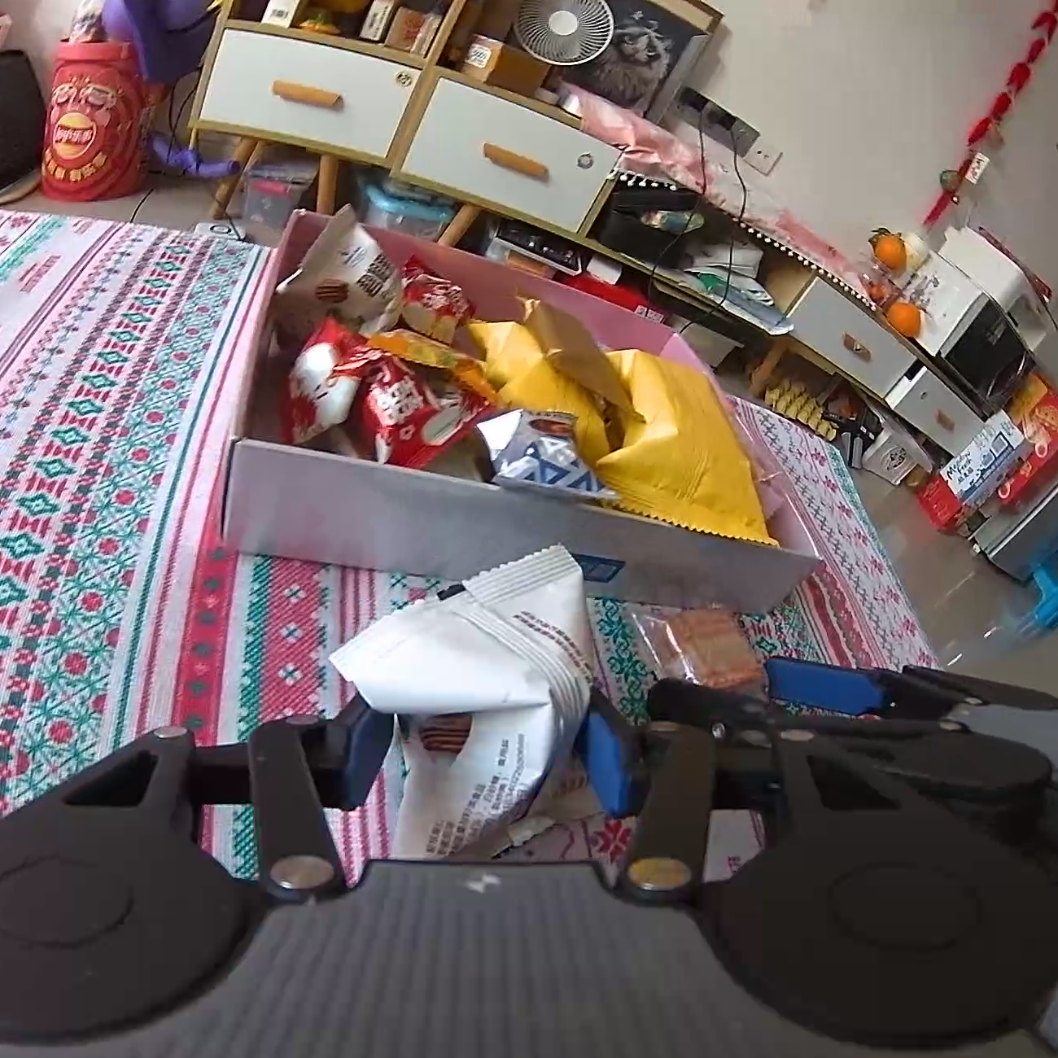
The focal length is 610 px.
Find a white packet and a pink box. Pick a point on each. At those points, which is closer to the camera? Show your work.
White packet: at (503, 652), depth ≈ 13.3 cm
Pink box: at (290, 501), depth ≈ 17.2 cm
Compare the depths: 13.3 < 17.2
Closer to the camera: white packet
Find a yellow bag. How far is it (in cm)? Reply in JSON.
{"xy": [679, 468], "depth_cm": 21.1}
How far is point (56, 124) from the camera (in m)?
0.72
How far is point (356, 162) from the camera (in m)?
0.92
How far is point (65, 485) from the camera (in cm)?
17.4
